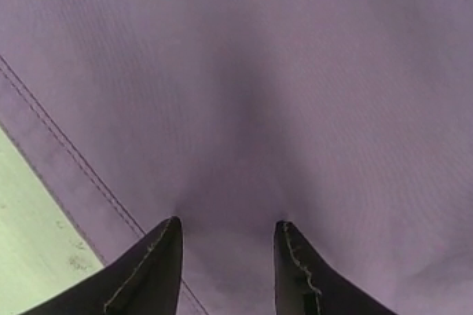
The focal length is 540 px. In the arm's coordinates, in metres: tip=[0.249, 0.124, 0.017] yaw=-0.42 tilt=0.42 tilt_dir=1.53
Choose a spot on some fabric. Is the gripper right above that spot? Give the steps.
Fabric: at (403, 46)
Where the gripper would land: (231, 220)
Error right in the picture: about 0.041 m
Error up in the picture: about 0.053 m
Picture right, in the arm's axes = (cos(yaw), sin(yaw)) = (cos(-0.42), sin(-0.42)) = (0.913, -0.408)
Picture up, in the arm's axes = (-sin(yaw), cos(yaw)) = (0.408, 0.913)
Move = error right * picture right + error up * picture up = 0.041 * (0.913, -0.408) + 0.053 * (0.408, 0.913) = (0.059, 0.032) m
Target = tip + move = (0.249, 0.124) + (0.059, 0.032) = (0.308, 0.156) m
Distance to move = sqrt(0.059^2 + 0.032^2) = 0.067 m
Lined up (within 0.02 m)? 0.067 >= 0.02, so no
